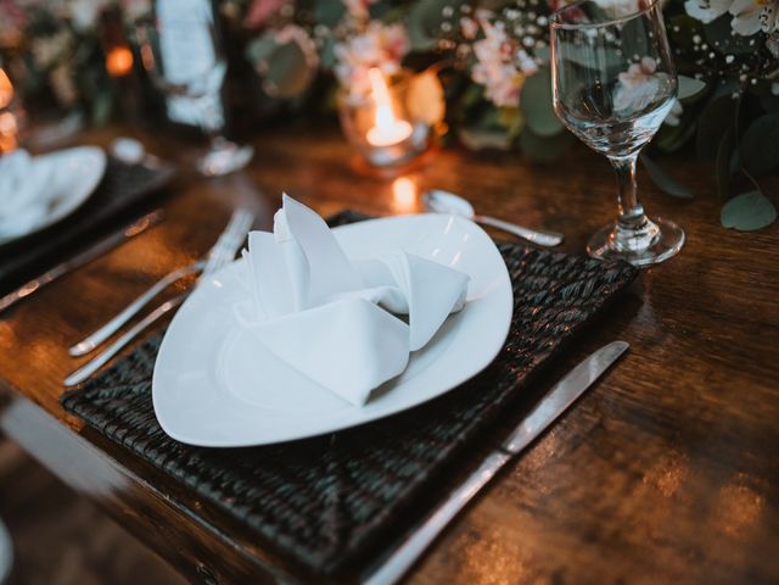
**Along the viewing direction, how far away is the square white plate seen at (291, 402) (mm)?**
693mm

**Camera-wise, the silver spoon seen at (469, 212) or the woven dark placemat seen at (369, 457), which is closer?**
The woven dark placemat

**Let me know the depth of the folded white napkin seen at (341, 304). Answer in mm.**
696mm

